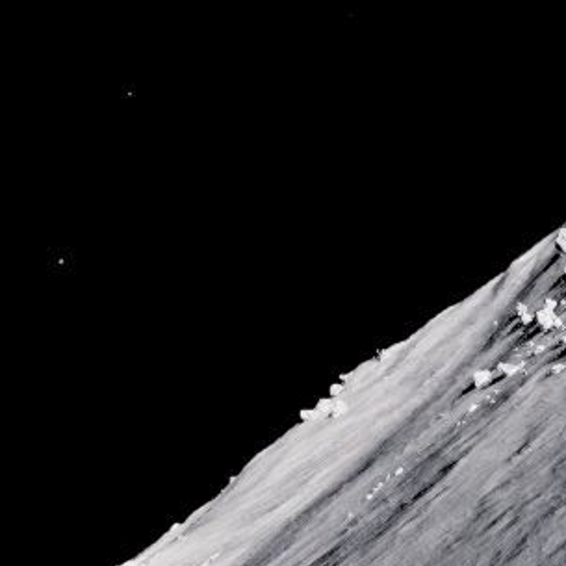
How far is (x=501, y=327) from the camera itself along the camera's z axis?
240 ft

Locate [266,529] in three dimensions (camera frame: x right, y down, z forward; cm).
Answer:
(-108, 2489, 6181)

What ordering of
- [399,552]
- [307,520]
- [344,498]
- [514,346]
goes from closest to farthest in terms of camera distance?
[399,552] → [344,498] → [307,520] → [514,346]

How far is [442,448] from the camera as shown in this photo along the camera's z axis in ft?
99.4

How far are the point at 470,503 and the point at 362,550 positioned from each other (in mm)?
5981

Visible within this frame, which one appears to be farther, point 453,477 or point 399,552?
point 453,477

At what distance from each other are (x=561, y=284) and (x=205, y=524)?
180 feet

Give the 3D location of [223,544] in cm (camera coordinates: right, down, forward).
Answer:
(-562, 2782, 6597)

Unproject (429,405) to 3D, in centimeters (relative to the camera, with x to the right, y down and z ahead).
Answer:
(1622, 1326, 6286)

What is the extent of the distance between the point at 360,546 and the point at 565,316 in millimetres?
29847

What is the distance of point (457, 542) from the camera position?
14893mm

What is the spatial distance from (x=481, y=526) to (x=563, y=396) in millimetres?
9256

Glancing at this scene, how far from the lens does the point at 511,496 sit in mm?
15191

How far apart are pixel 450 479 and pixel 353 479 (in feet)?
92.4

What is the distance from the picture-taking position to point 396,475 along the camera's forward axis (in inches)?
1300

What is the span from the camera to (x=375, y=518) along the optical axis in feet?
84.0

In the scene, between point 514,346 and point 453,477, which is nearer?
point 453,477

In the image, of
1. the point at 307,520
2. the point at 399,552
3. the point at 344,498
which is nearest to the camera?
the point at 399,552

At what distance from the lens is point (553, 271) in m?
73.1

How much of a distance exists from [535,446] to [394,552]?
5501mm

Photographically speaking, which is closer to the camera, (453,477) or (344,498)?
(453,477)

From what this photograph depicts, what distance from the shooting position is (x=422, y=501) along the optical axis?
22.1 m

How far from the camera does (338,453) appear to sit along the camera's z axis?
78.8 metres
